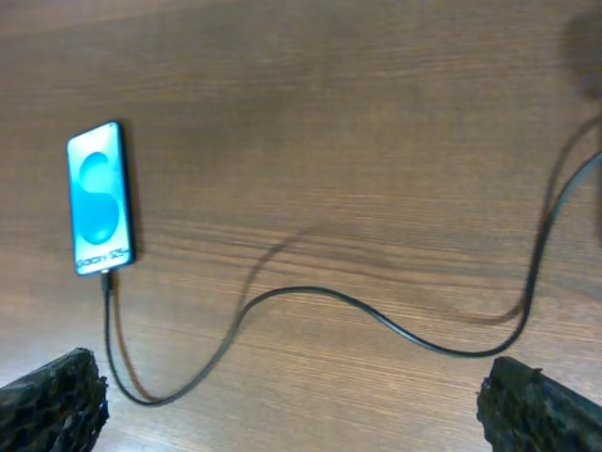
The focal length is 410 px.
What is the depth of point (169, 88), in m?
0.44
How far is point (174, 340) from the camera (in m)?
0.39
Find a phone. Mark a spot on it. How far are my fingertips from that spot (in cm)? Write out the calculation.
Where the fingertips would meet: pixel (295, 374), depth ≈ 9.5 cm
Phone: pixel (94, 148), depth ≈ 44.2 cm
Forward = object depth - fingertip depth = 44.2 - 9.5 = 34.7 cm
Right of the fingertips ≈ -21.9 cm
Down from the fingertips ≈ -11.8 cm
Total distance = √(forward² + right² + down²) = √(34.7² + (-21.9)² + (-11.8)²) = 42.7 cm
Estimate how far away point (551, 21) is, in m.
0.32
